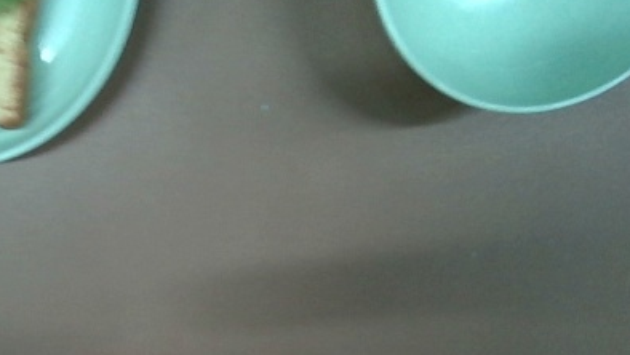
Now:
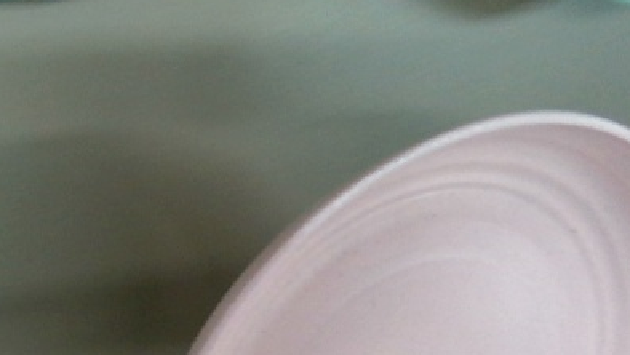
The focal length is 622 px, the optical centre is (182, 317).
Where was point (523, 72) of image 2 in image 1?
[470, 166]
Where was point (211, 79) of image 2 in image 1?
[158, 200]
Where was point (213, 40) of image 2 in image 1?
[156, 171]
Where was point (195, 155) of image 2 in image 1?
[152, 259]
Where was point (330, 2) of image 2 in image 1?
[254, 130]
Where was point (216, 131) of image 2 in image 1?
[167, 240]
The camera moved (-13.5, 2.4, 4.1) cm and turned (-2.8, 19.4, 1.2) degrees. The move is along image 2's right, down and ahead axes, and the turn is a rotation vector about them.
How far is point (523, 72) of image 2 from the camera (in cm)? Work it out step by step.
Same point in image 1: (470, 166)
Lens distortion: small
With the camera's turn undone = (470, 166) rotated by (2.8, -19.4, -1.2) degrees = (240, 145)
Parallax in x = 240 - 523 = -283 px
Pixels from centre = 240 - 182 = 58 px
Depth = (focal length * move right - pixels from centre * move ahead) / parallax = (622 * (-13.5) - 58 * 4.1) / (-283) = (-8397 - 237.8) / (-283) = -8634.8 / (-283) = 30.5 cm
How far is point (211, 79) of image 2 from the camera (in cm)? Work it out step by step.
Same point in image 1: (158, 200)
Lens distortion: small
With the camera's turn undone = (158, 200) rotated by (2.8, -19.4, -1.2) degrees = (-69, 161)
Parallax in x = -69 - 211 = -280 px
Pixels from centre = -69 - 182 = -251 px
Depth = (focal length * move right - pixels from centre * move ahead) / parallax = (622 * (-13.5) - (-251) * 4.1) / (-280) = (-8397 - (-1029.1)) / (-280) = -7367.9 / (-280) = 26.3 cm
